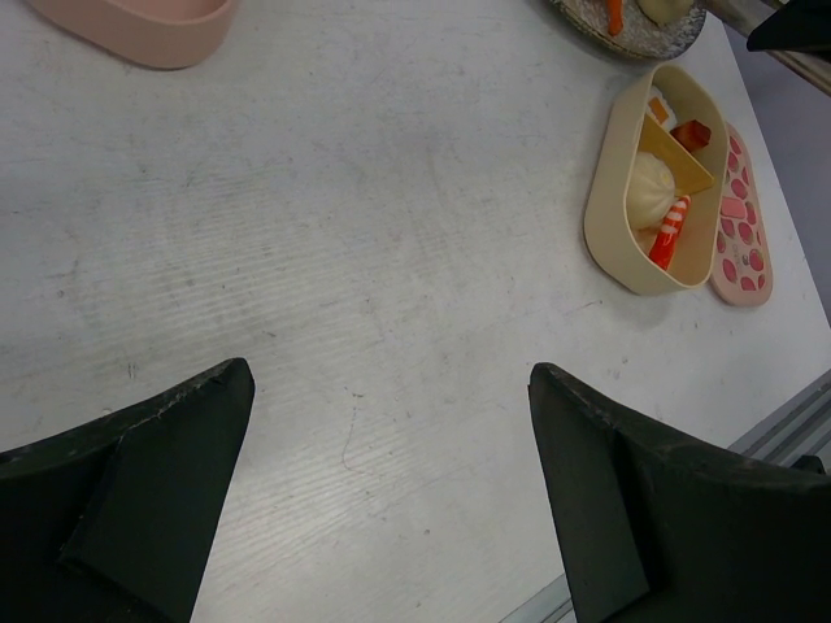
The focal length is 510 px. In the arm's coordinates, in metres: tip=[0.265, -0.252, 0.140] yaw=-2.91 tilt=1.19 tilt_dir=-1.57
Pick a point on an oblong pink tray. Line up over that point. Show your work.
Oblong pink tray: pixel (157, 33)
Going straight down, the gripper lands at: (271, 402)
Error right in the picture: about -0.073 m
Error up in the picture: about 0.160 m
Picture right, in the arm's axes = (cos(yaw), sin(yaw)) = (cos(-2.91), sin(-2.91)) = (-0.973, -0.230)
Picture up, in the arm's axes = (-sin(yaw), cos(yaw)) = (0.230, -0.973)
Move = error right * picture right + error up * picture up = -0.073 * (-0.973, -0.230) + 0.160 * (0.230, -0.973) = (0.108, -0.139) m
Goal = tip + move = (0.265, -0.252) + (0.108, -0.139) = (0.373, -0.391) m
Distance to move = sqrt(0.108^2 + (-0.139)^2) = 0.176 m
Lined up to begin with (within 0.02 m)? 0.176 >= 0.02, so no
